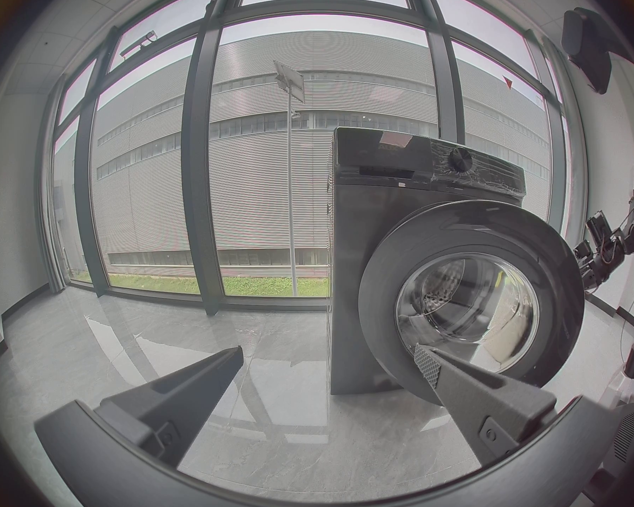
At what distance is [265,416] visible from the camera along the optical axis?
19.30 inches

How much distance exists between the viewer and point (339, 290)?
430mm

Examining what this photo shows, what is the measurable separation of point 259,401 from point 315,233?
876 mm

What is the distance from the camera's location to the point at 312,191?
1.002 m

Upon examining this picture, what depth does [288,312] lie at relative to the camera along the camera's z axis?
1.130m

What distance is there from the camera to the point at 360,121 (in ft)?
2.857

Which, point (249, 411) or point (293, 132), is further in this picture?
point (293, 132)

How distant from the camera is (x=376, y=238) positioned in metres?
0.391

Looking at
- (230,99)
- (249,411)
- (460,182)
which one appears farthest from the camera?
(230,99)

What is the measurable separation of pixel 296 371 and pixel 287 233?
73.4cm

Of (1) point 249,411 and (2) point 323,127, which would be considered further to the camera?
(2) point 323,127

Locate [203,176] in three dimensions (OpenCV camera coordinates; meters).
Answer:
(-0.662, -0.445, 0.920)

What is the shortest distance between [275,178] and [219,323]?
918 mm

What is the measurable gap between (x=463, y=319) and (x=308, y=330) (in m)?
0.746

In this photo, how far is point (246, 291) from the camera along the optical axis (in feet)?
3.915

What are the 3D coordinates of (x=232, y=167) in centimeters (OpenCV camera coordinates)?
(-49.5, -50.4, 96.2)

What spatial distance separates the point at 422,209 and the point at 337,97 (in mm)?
911

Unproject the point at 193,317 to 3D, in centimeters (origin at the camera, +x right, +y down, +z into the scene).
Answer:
(-80.9, 41.5, 102.6)

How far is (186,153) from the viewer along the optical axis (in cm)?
78.2

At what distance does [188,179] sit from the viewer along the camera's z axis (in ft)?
2.707

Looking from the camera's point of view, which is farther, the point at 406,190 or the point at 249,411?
the point at 249,411

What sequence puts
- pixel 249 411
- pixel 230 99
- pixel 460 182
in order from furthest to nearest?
pixel 230 99 > pixel 249 411 > pixel 460 182

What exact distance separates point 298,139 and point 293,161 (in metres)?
0.127
